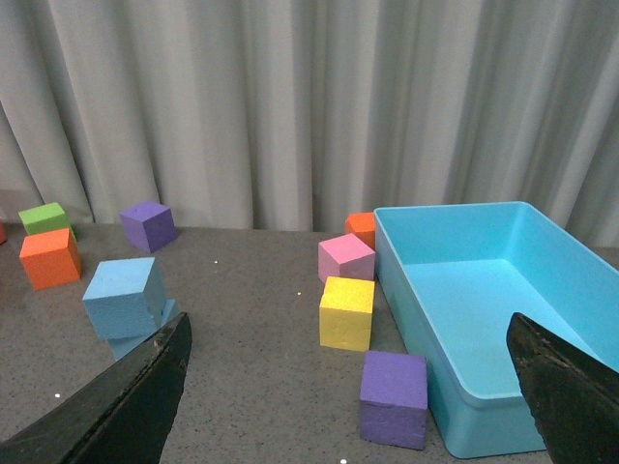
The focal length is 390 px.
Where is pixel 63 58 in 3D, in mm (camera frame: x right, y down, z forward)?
(-387, -280, 598)

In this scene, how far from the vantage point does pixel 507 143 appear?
2.106ft

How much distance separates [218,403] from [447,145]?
20.18 inches

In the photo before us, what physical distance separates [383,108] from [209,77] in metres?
0.281

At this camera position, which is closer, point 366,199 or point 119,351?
point 119,351

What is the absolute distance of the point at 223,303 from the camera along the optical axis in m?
0.538

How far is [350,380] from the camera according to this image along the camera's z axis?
0.423m

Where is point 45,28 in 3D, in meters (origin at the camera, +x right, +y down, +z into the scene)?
(-0.404, -0.319, 0.585)

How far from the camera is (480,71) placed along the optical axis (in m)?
0.591

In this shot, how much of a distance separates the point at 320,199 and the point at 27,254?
1.562 ft

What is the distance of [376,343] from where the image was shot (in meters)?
0.470

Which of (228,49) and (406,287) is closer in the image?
(406,287)

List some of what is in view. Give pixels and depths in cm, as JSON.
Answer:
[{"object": "purple cube", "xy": [394, 396], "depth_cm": 33.7}]

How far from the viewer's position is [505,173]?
2.144 ft

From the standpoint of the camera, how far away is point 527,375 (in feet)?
0.299

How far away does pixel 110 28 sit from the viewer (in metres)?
0.554

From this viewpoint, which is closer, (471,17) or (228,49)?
(471,17)

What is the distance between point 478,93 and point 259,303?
0.477 meters
